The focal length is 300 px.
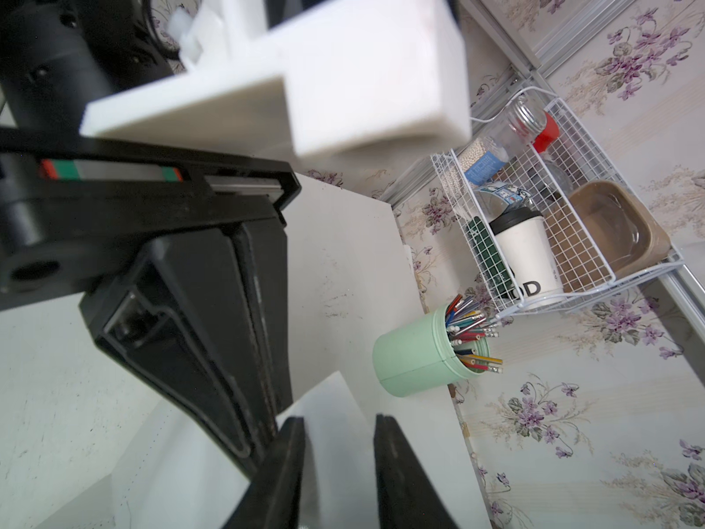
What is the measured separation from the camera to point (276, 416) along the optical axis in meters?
0.093

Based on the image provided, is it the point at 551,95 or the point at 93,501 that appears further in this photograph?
the point at 551,95

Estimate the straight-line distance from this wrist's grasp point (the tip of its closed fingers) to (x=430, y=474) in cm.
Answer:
49.9

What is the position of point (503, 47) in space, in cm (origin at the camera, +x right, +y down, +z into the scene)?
(25.3, -34.1, 51.5)

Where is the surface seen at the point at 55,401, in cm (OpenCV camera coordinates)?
(-28.0, 12.0, 26.1)

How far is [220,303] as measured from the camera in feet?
0.276

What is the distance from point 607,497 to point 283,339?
626 mm

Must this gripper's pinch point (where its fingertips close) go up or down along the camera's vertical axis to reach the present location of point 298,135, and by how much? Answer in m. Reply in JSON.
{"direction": "up", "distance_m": 0.072}

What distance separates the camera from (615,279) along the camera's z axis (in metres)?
0.388

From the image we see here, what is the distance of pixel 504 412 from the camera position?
1.923 ft

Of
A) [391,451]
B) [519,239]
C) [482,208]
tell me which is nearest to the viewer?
[391,451]

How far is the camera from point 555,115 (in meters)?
0.528

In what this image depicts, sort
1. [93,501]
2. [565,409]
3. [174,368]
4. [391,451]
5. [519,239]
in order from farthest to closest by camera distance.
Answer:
[565,409] → [519,239] → [93,501] → [174,368] → [391,451]

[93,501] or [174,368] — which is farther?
[93,501]

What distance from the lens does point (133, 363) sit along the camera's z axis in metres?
0.097

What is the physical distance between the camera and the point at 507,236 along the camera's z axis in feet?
1.397

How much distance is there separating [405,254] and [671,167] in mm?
454

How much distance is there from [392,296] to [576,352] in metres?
0.321

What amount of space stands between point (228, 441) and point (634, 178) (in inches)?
25.40

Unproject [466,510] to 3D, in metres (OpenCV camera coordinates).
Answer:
(0.187, 0.381, 0.507)

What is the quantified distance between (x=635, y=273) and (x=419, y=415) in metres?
0.362

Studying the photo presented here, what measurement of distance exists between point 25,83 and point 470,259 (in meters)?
0.687

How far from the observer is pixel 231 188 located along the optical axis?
0.103 meters

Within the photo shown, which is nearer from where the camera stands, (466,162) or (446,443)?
(466,162)

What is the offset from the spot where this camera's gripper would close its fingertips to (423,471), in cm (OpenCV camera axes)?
(2.2, -0.4, -2.3)

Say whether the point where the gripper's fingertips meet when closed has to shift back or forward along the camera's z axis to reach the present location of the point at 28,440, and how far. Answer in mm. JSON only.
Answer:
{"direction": "forward", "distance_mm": 146}

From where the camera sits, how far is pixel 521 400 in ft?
1.865
